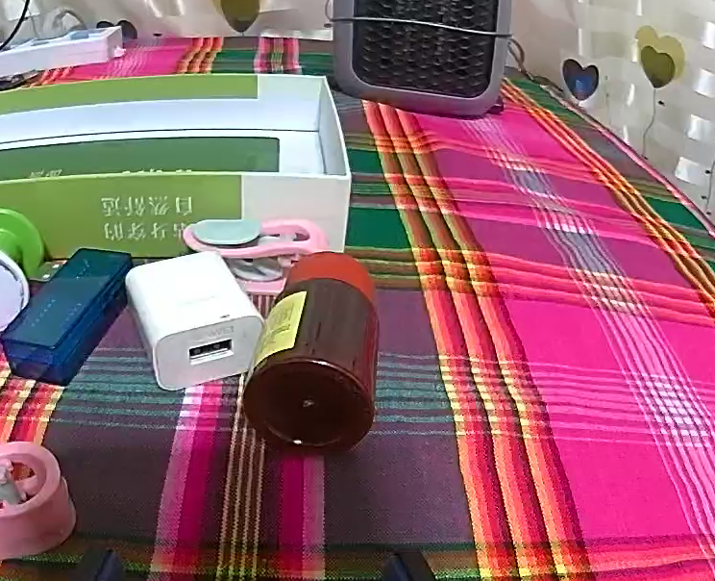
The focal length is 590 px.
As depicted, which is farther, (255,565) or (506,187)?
(506,187)

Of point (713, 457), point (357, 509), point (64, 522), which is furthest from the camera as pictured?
point (713, 457)

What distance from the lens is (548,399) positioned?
0.173 m

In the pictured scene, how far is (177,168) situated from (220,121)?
0.196ft

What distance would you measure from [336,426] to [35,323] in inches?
3.69

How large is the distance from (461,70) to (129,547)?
0.356m

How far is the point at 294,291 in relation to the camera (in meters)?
0.152

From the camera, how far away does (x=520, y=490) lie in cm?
14.4

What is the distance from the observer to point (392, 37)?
1.206 feet

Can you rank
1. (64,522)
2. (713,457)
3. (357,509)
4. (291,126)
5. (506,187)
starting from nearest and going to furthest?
(64,522)
(357,509)
(713,457)
(506,187)
(291,126)

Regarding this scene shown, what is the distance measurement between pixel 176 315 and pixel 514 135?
12.10 inches

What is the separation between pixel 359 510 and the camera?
0.133m

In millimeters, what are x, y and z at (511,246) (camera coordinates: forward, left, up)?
(251, -67, 20)

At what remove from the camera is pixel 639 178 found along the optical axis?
14.59 inches

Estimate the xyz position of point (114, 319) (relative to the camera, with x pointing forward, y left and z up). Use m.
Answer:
(0.180, 0.078, -0.008)

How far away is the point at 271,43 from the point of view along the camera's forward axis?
1.886 feet

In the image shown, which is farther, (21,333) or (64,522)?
(21,333)

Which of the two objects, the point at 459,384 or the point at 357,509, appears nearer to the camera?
the point at 357,509

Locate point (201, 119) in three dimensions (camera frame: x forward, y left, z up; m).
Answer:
(0.321, 0.084, 0.100)

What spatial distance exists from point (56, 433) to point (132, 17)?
575 millimetres

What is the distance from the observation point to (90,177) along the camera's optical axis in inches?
7.39

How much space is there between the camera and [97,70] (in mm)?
468

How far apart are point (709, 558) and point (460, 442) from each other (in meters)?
0.081
